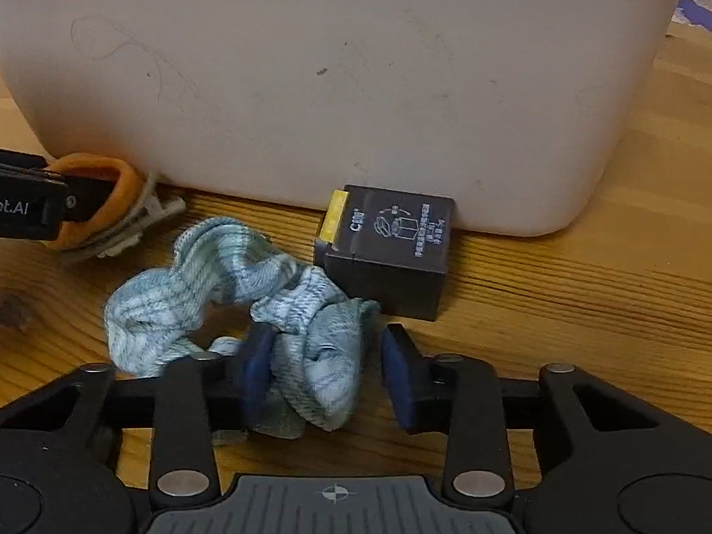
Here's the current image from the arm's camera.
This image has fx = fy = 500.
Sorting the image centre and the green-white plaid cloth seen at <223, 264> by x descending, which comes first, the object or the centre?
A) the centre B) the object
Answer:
A)
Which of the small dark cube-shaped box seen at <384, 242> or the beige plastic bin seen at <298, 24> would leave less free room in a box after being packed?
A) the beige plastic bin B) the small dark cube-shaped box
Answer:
A)
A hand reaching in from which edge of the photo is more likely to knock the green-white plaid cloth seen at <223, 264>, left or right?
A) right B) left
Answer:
B)
